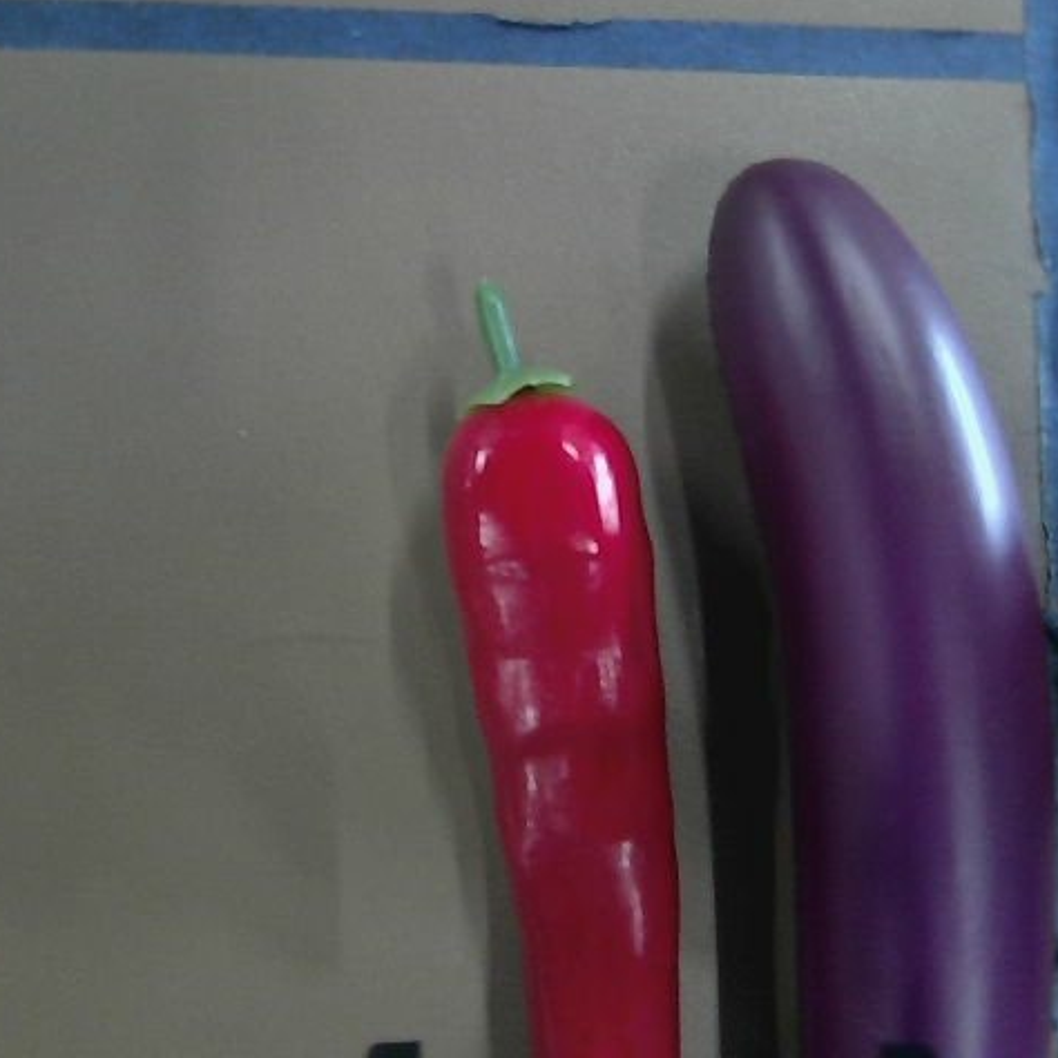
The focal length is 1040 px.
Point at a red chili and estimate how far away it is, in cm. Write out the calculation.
Pixel: (547, 543)
Endpoints: (475, 682), (659, 661)
Size in pixels = sqrt((659 - 475)^2 + (682 - 661)^2) = 185 px
True size: about 3.0 cm
Distance = focal length * true size / size in pixels = 1040 * 3.0 / 185 = 16.9 cm
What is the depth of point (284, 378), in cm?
19.1
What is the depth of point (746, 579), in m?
0.192
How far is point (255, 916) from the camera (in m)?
0.184
